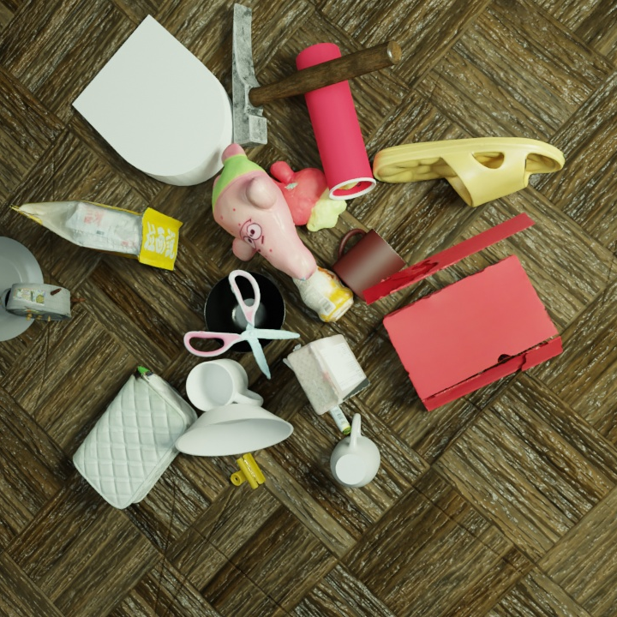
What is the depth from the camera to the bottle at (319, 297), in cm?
117.7
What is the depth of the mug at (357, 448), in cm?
115.0
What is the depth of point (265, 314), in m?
1.179
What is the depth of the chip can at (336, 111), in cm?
115.7
